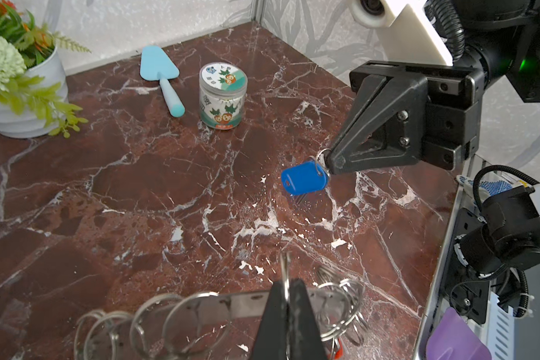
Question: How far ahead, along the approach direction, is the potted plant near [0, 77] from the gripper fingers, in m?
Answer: About 0.226 m

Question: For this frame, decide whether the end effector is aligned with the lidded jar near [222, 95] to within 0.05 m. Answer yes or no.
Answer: No

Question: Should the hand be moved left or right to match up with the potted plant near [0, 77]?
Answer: Left

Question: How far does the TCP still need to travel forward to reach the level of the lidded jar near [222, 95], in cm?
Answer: About 37.6 cm

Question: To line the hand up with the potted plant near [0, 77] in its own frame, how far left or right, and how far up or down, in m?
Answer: Left: 0.309 m, up: 0.025 m

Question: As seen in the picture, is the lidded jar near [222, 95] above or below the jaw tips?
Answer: Above

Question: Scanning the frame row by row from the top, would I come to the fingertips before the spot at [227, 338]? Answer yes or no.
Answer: Yes

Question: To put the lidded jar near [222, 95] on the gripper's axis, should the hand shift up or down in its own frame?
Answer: Down

